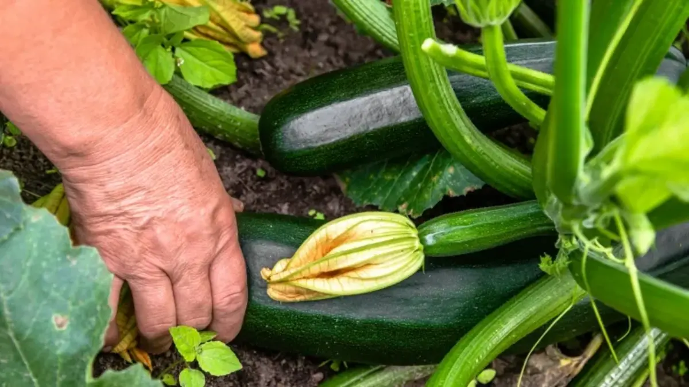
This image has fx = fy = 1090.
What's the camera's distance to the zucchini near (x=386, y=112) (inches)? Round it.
27
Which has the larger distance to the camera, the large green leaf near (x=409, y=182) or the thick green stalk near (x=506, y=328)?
large green leaf
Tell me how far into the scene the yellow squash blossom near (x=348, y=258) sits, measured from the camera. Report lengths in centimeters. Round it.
61
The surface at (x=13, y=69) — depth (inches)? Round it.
21
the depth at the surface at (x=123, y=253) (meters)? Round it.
0.59
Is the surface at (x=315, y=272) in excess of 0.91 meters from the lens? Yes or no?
No
